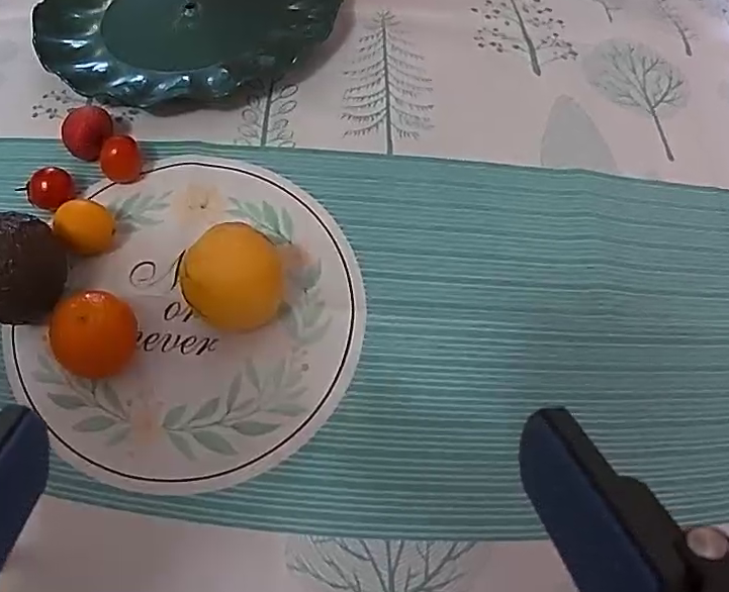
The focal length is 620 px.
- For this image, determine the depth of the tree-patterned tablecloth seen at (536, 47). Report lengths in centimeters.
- 44.1 cm
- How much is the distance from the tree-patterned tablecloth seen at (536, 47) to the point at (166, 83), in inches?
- 11.0 in
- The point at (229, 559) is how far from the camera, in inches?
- 10.7 in
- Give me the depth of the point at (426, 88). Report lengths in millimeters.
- 411 mm
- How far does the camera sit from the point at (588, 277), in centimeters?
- 35.4 cm
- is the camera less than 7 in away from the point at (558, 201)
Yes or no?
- no
